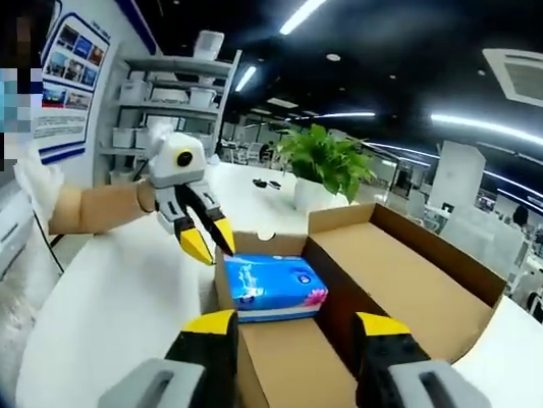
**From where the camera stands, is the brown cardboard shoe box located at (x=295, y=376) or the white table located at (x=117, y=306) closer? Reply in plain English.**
Out of the brown cardboard shoe box located at (x=295, y=376) and the white table located at (x=117, y=306), closest to the camera is the brown cardboard shoe box.

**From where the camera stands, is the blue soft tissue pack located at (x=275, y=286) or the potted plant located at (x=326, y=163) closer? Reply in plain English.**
Out of the blue soft tissue pack located at (x=275, y=286) and the potted plant located at (x=326, y=163), closest to the camera is the blue soft tissue pack.

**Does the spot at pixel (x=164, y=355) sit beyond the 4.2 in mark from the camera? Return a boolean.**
True

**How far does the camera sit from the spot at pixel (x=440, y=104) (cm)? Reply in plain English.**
In camera coordinates, the spot at pixel (x=440, y=104) has a depth of 246.1 cm.

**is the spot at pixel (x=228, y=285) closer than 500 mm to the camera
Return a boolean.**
True

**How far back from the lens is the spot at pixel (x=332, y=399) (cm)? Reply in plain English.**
From where the picture was taken, the spot at pixel (x=332, y=399) is about 14.8 cm away.

